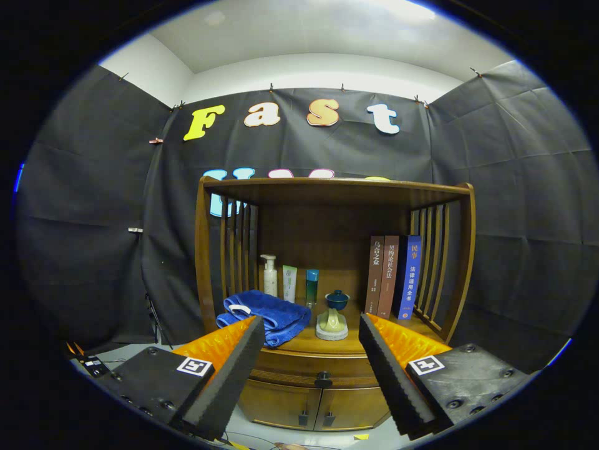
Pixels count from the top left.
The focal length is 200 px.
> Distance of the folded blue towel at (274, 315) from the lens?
40 cm
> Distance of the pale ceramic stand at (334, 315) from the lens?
42 cm
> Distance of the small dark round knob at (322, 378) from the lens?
30 cm
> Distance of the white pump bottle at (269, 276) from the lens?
61 cm
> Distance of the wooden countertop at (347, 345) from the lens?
36 cm
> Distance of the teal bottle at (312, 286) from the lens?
60 cm
